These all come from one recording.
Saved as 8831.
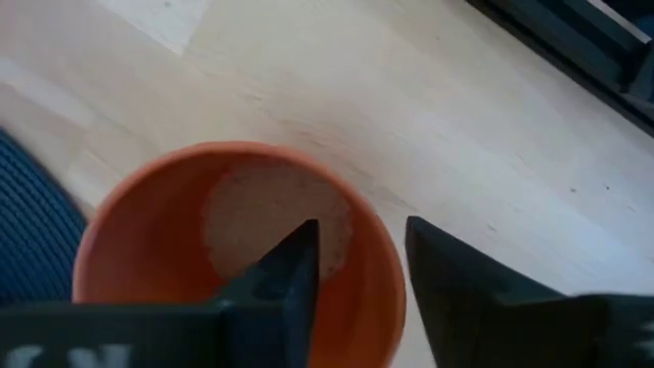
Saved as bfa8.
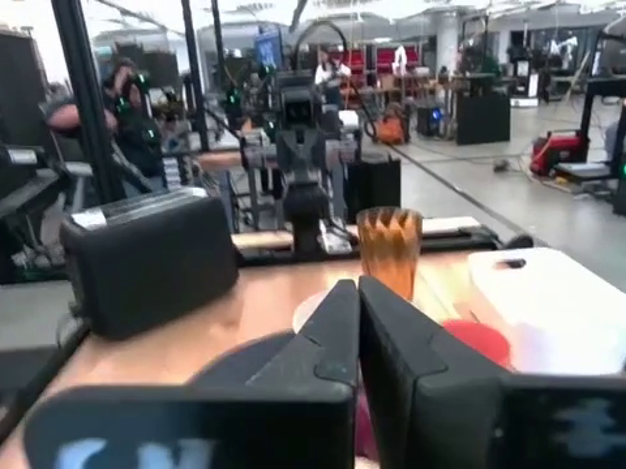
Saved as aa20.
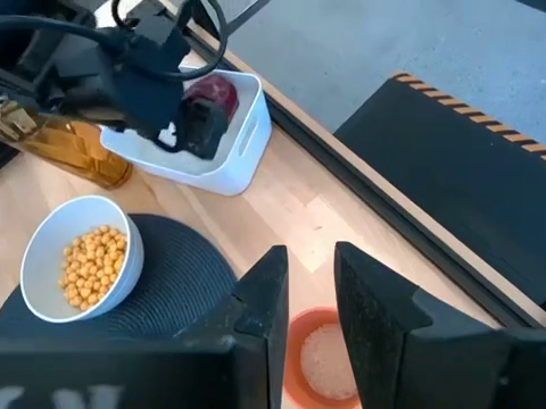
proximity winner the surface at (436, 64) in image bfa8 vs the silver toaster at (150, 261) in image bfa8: The silver toaster at (150, 261) in image bfa8
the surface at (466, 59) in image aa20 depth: 1358 millimeters
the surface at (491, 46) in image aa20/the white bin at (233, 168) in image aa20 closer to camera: The white bin at (233, 168) in image aa20
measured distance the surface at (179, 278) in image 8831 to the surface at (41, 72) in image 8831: 129 millimeters
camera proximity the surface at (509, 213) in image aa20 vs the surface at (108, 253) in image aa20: The surface at (108, 253) in image aa20
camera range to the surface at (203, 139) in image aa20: 354 millimeters
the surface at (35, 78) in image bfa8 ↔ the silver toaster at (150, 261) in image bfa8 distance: 3779 millimeters
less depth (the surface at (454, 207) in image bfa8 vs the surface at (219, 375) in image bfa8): The surface at (219, 375) in image bfa8
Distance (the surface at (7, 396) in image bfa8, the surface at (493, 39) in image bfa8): 5740 millimeters
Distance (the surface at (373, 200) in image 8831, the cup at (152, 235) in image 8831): 106 millimeters
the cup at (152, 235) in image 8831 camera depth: 114 millimeters
